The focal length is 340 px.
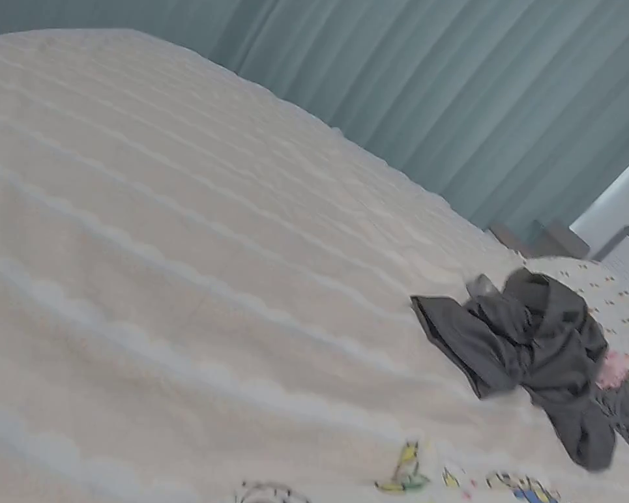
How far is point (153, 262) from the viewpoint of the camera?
9.69 inches

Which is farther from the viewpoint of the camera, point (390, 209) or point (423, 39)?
point (423, 39)

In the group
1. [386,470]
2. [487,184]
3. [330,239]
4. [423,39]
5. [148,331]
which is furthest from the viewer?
[487,184]

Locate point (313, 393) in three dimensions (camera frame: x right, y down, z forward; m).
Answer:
(-0.004, 0.091, 0.209)

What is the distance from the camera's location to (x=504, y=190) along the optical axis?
4.895 feet

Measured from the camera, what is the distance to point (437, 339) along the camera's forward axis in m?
0.331

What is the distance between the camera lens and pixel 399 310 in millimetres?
353

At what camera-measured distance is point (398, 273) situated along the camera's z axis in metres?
0.436

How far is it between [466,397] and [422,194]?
858 mm

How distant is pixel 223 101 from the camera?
717 mm

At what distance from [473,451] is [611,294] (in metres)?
1.135

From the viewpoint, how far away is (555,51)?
44.33 inches

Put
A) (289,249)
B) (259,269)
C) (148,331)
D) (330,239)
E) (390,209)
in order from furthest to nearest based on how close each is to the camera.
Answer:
1. (390,209)
2. (330,239)
3. (289,249)
4. (259,269)
5. (148,331)

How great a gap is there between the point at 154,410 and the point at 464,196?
1.577 metres

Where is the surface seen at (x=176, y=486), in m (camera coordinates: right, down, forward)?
(-0.068, 0.099, 0.128)

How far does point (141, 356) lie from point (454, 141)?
1.472m

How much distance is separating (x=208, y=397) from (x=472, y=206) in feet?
5.188

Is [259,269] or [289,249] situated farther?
[289,249]

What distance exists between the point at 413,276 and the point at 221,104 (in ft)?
1.709

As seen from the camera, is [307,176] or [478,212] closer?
[307,176]

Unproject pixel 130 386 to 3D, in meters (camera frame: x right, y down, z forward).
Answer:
(-0.099, 0.063, 0.162)

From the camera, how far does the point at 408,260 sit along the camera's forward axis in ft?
1.603

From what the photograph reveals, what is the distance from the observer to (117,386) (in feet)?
0.520
